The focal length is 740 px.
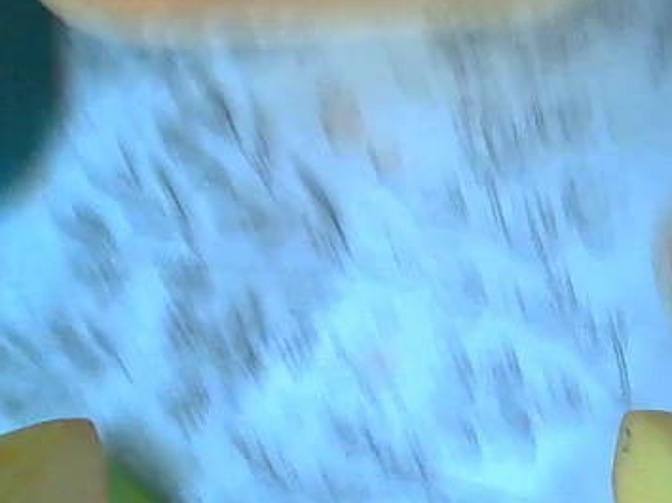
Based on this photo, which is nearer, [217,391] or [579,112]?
[579,112]

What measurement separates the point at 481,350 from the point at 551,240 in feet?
0.11

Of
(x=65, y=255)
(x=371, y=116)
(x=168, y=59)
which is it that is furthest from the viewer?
(x=65, y=255)

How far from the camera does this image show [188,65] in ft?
0.72

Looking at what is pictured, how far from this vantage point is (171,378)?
231 mm

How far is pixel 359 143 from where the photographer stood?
20.2cm

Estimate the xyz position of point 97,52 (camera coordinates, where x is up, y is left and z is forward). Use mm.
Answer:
(63, 76, 232)

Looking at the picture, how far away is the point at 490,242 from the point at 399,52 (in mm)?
56

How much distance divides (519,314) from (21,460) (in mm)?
135

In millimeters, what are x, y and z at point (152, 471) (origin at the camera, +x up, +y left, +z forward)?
(-67, 56, 237)

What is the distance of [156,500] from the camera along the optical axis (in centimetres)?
23.5

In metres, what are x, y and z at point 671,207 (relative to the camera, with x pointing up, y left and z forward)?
(0.010, -0.080, 0.174)

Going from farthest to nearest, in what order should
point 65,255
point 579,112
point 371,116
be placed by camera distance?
1. point 65,255
2. point 371,116
3. point 579,112

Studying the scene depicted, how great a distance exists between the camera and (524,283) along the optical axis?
18.9 cm

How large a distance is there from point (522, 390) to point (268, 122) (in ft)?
0.33

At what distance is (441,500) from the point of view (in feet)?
0.67

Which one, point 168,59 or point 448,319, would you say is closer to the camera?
point 448,319

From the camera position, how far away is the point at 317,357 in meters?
0.21

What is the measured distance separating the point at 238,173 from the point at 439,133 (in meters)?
0.06

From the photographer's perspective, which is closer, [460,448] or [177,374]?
[460,448]

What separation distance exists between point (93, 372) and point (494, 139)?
0.15 metres

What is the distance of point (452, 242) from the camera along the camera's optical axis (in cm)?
19.5

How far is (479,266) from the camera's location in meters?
0.19
